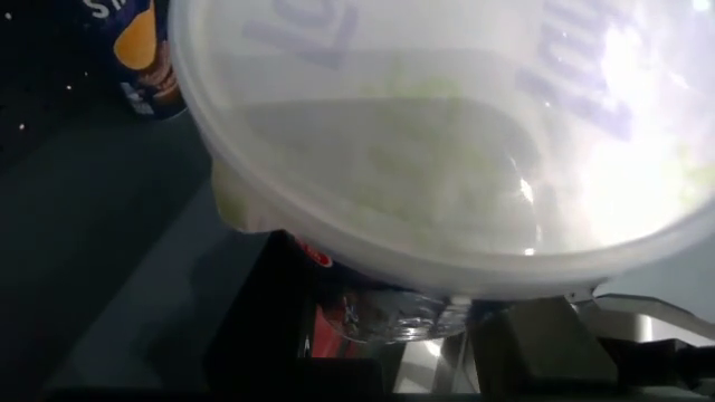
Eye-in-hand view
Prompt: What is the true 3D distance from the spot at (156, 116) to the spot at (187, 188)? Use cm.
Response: The distance is about 7.6 centimeters.

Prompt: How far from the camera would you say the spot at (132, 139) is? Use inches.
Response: 13.0 inches or so.

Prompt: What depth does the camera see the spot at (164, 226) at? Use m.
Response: Somewhere near 0.298 meters.

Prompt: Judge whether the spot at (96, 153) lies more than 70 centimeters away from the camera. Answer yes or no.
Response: No.

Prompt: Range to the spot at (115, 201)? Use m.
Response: It's roughly 0.302 meters from the lens.

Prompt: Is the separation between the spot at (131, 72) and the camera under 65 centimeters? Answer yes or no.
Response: Yes.

